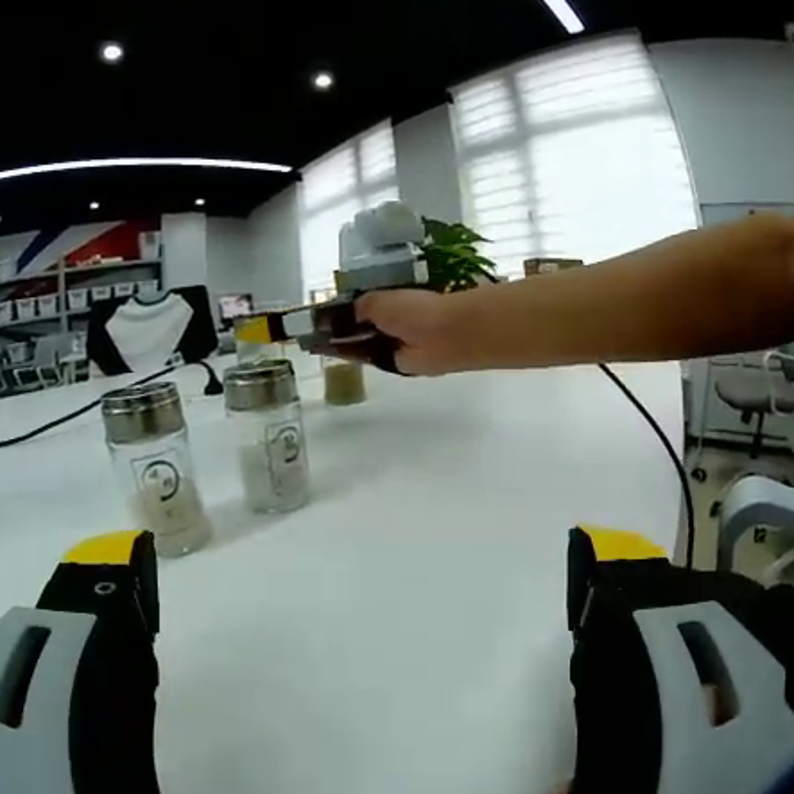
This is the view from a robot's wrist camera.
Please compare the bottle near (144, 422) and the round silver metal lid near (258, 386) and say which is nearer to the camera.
The bottle.
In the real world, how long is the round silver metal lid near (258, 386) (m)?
0.040 m.
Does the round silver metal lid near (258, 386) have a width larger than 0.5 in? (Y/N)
Y.
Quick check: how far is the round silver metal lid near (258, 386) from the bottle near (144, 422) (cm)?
6.8 cm.
